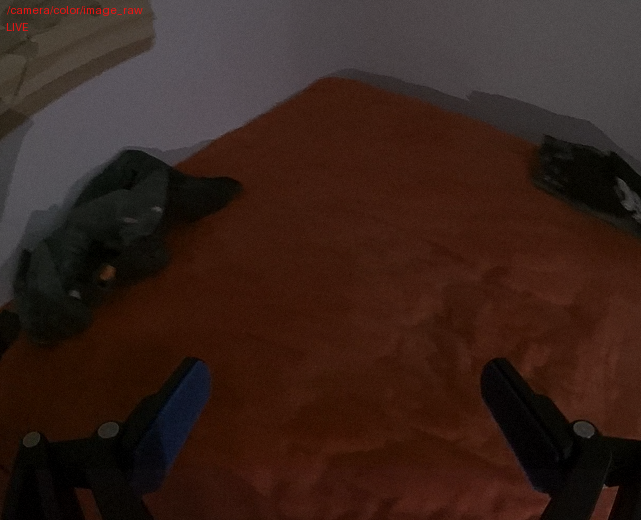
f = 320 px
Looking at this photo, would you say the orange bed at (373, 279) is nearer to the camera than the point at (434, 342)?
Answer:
No.
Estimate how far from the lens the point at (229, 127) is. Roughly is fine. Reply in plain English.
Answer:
The camera is separated from the point at (229, 127) by 37 inches.
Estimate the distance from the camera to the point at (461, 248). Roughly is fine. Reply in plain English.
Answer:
Measured from the camera, the point at (461, 248) is 23 inches away.
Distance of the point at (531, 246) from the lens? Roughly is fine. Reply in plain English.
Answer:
In this image, the depth of the point at (531, 246) is roughly 22 inches.
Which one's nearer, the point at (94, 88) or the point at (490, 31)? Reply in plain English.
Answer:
Between the point at (94, 88) and the point at (490, 31), the one that comes first in depth is the point at (94, 88).
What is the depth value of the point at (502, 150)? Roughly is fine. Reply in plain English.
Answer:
Looking through the camera, the point at (502, 150) is about 31 inches away.
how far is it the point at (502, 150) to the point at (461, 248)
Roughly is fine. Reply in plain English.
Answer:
As the crow flies, the point at (502, 150) to the point at (461, 248) is 17 inches.
